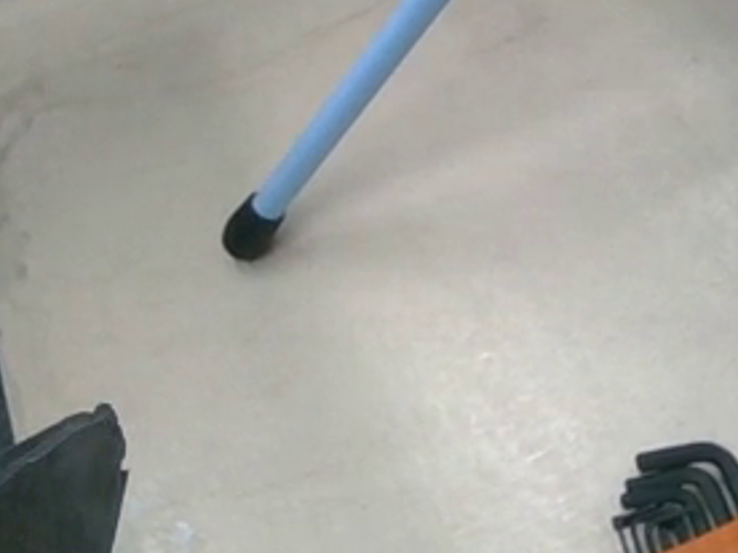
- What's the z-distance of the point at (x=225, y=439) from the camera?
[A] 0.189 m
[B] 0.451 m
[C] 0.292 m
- B
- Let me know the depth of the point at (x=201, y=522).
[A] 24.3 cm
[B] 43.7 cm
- B
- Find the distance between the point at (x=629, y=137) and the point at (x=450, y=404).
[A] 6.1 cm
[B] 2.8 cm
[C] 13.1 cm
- C
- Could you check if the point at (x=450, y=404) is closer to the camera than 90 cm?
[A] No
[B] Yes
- B
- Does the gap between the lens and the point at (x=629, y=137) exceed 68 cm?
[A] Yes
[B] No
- B
